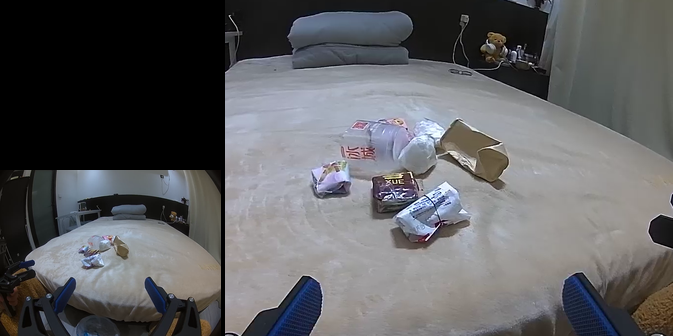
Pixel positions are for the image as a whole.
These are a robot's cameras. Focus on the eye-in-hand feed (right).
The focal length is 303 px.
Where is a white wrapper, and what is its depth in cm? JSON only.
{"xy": [430, 212], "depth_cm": 31.2}
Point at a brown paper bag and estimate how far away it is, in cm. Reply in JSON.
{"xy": [476, 156], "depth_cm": 41.5}
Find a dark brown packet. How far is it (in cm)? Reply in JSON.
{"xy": [394, 189], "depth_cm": 34.1}
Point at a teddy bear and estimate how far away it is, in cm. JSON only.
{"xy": [495, 47], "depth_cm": 207.0}
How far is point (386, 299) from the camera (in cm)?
24.5
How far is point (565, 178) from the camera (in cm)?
50.5
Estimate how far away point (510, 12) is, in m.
2.07
